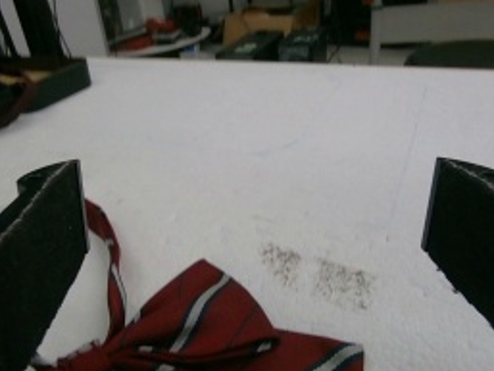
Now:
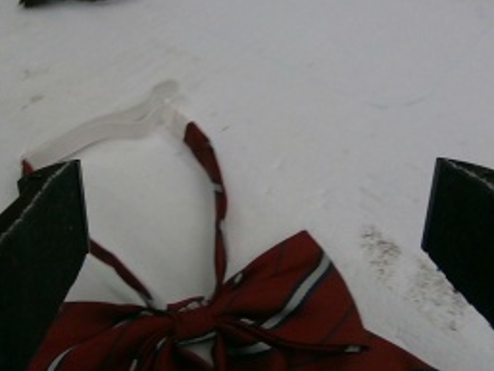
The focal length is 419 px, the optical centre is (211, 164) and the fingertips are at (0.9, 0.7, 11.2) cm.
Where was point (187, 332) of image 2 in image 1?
out of view
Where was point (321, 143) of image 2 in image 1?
[213, 191]
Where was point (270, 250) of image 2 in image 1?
[169, 284]
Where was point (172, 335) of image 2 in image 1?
out of view
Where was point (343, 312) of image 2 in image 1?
[245, 314]
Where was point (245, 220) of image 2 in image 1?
[145, 269]
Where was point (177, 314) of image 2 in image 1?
[68, 362]
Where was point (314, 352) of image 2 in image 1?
[226, 364]
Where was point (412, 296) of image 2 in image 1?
[319, 291]
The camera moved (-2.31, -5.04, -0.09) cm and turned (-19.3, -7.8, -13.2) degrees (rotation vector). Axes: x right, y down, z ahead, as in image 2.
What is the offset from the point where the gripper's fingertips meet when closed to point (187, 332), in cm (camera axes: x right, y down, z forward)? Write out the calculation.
Same point in image 1: out of view, so can't triangulate
Depth by eye ≈ 15.4 cm
Right of the camera = (x − centre x) × depth / focal length = (187 − 211) × 15.4 / 419 = -0.9 cm
Down from the camera = (y − centre y) × depth / focal length = (332 − 164) × 15.4 / 419 = 6.2 cm
From the fingertips = (right, down, depth) − fingertips = (-0.9, 6.2, 15.4) − (0.9, 0.7, 11.2) = (-1.8, 5.5, 4.2) cm
Is that point where the fingertips would close? no
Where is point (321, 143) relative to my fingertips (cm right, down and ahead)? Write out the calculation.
Same point in image 1: (213, 191)
Lens distortion: small
With the camera's turn undone = (213, 191) rotated by (19.3, 7.8, 13.2) degrees = (282, 54)
Disparity in y = 54 − 143 = -89 px
Pixels from centre = 54 − 164 = -110 px
Depth = (focal length × move down − pixels from centre × move ahead) / disparity = (419 × (-5.04) − (-110) × (-0.09)) / (-89) = (-2111.76 − 9.9) / (-89) = -2121.66 / (-89) = 23.8 cm
Right of the camera = (x − centre x) × depth / focal length = (321 − 211) × 23.8 / 419 = 6.2 cm
Down from the camera = (y − centre y) × depth / focal length = (143 − 164) × 23.8 / 419 = -1.2 cm
From the fingertips = (right, down, depth) − fingertips = (6.2, -1.2, 23.8) − (0.9, 0.7, 11.2) = (5.3, -1.9, 12.6) cm
Is that point where the fingertips would close? no
